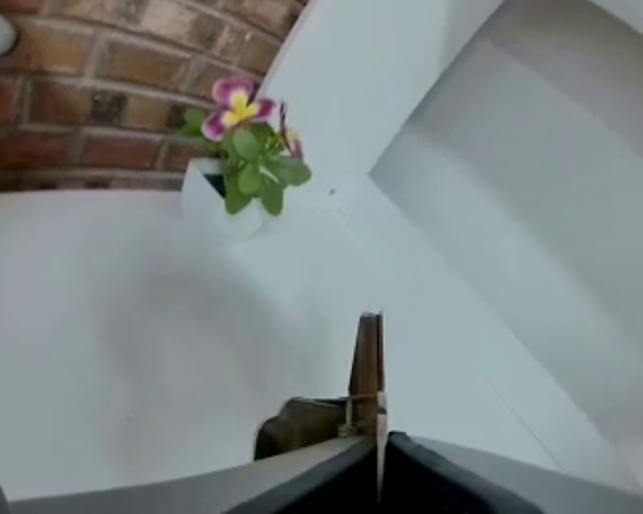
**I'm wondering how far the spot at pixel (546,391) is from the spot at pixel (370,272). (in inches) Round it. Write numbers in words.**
twelve inches

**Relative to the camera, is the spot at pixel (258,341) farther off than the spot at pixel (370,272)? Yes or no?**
no

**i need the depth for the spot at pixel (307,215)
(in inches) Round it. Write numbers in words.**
eighteen inches

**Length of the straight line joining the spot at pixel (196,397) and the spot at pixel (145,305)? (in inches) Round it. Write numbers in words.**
three inches

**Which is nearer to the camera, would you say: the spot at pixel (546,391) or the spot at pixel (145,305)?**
the spot at pixel (145,305)

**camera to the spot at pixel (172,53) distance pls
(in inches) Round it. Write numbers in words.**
thirteen inches

